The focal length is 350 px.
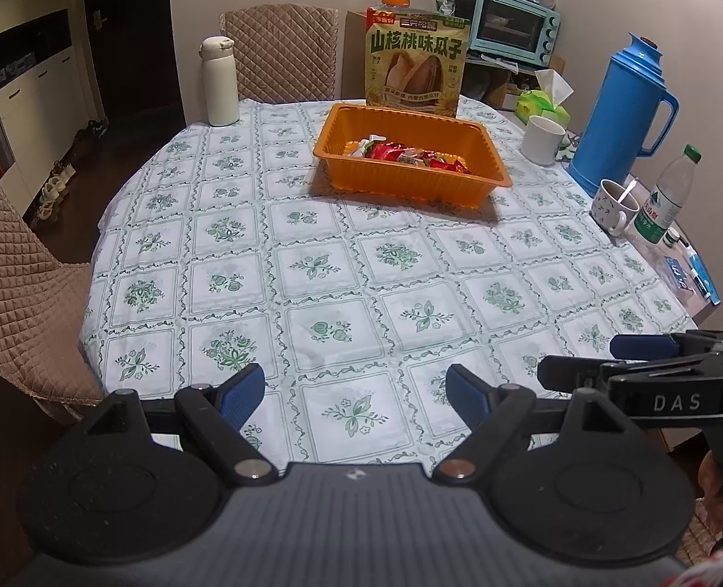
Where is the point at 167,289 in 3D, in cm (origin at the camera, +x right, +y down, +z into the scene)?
(-22.1, -0.3, 35.4)

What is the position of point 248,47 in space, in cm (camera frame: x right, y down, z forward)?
(-41.0, -89.1, 98.4)

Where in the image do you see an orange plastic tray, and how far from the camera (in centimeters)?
[346, 174], 46.2 centimeters

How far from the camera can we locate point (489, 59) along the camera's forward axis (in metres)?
1.11

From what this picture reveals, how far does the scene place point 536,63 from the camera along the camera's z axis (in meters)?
1.18

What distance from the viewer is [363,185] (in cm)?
48.1

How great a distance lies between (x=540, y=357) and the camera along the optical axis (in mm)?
341

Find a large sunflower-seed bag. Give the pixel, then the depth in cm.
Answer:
(417, 59), 54.6 cm

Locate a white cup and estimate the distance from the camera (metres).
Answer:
[542, 139], 0.582 metres

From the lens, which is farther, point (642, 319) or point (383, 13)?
point (383, 13)

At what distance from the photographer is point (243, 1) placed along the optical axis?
0.96 metres

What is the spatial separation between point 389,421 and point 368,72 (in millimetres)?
618

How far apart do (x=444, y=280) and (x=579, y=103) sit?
1.39m

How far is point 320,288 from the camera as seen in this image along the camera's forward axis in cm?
37.4

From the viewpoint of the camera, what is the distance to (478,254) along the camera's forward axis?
17.02 inches

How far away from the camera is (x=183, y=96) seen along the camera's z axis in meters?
1.23

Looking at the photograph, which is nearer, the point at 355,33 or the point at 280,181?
the point at 280,181

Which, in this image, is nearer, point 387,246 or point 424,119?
point 387,246

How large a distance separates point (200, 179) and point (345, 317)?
342 mm

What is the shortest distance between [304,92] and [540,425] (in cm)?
139.1

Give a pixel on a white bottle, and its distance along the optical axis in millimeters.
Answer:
[219, 83], 542 millimeters
